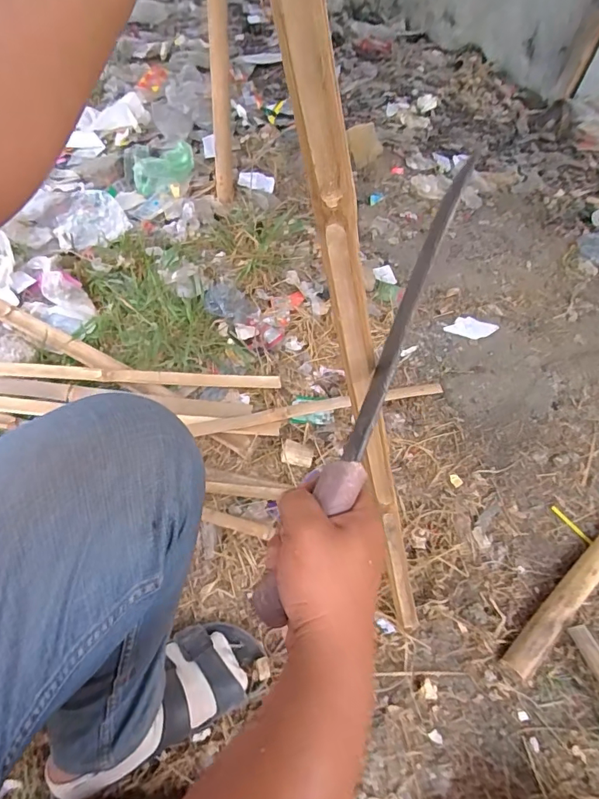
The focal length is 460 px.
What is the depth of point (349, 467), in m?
0.34
